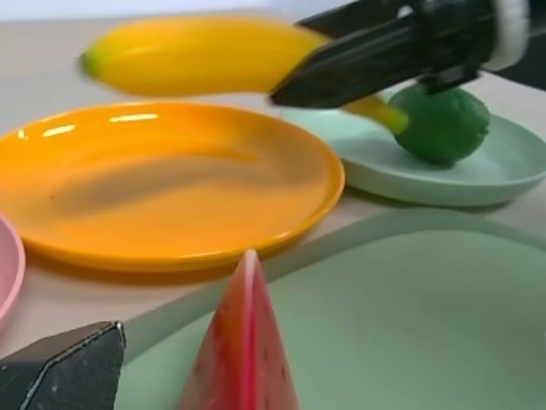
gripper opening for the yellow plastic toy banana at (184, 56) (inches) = 1.3
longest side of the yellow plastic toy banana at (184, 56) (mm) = 95
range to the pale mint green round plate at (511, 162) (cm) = 44.3
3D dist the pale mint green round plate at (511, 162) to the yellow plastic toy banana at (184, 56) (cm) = 27.9
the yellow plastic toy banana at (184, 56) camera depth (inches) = 9.9
